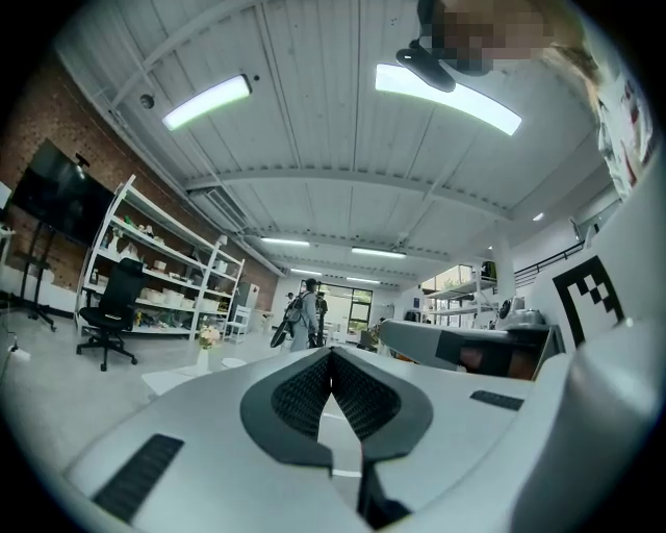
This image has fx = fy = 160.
Tell me the distance from the viewpoint to the spot at pixel (x=374, y=252).
It's roughly 3.46 m from the lens.

How far from the camera would you say the spot at pixel (x=333, y=158) is?
Approximately 1.85 m.

Please compare the spot at pixel (x=277, y=131) and the spot at pixel (x=330, y=333) and say which is nearer to the camera.
The spot at pixel (x=277, y=131), it seems.

Would you say the spot at pixel (x=344, y=231) or the spot at pixel (x=364, y=166) is farther from the camera?
The spot at pixel (x=344, y=231) sits farther back.

What's the distance to the spot at pixel (x=439, y=259) from the camera position?
Approximately 3.63 m.

Give an estimate of the distance between the spot at pixel (x=364, y=166) and the spot at pixel (x=344, y=231).
Roughly 1.79 m.

